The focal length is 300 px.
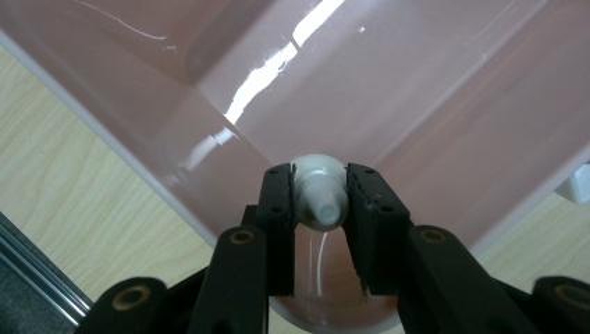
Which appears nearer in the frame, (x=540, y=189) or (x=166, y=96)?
(x=540, y=189)

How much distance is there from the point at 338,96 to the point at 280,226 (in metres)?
0.14

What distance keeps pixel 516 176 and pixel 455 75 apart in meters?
0.13

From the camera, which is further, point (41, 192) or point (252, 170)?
point (41, 192)

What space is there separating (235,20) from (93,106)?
136 mm

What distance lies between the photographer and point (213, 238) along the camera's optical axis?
78mm

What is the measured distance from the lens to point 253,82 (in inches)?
7.85

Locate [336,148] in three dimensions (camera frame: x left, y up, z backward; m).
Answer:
(-0.027, 0.013, -0.202)

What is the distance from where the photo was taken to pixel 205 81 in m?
0.20

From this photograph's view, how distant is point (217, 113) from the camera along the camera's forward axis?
201mm

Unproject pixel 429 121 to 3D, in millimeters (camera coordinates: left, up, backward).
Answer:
(-87, 30, -195)

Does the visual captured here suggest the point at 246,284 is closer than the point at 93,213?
Yes

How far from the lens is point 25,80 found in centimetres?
21.0

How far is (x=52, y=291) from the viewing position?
0.93 m

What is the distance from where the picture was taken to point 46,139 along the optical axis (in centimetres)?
21.5

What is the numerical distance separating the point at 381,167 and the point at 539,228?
11.4 cm

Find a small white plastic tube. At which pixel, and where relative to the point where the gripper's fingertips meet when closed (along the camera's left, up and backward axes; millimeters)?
[319, 188], offset (2, 1, 18)

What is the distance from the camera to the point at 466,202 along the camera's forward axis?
0.10m
